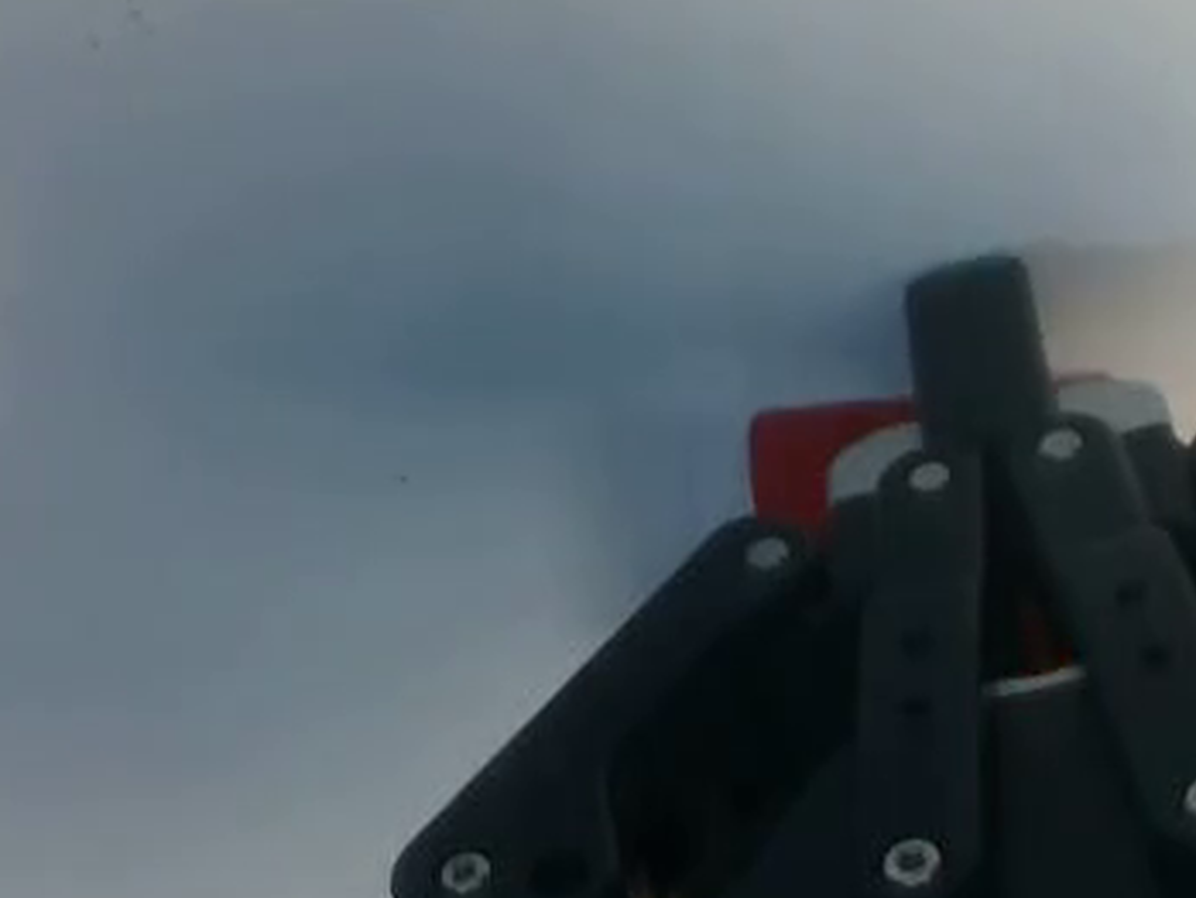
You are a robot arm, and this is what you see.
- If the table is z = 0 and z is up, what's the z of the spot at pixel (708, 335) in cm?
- It's 0.0 cm up.
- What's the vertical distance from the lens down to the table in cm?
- The camera is at 19.5 cm.
